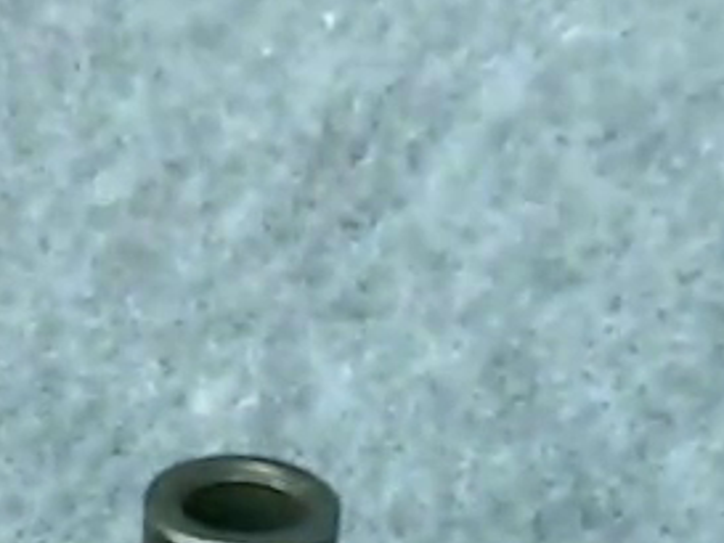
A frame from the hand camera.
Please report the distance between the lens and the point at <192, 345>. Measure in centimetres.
14.8 centimetres
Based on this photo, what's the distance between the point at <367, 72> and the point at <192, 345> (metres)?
0.039 metres
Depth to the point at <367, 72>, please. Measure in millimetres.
144 millimetres
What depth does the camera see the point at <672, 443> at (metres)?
0.136 metres
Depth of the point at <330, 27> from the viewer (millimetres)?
145 millimetres
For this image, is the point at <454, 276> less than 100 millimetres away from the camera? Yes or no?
no
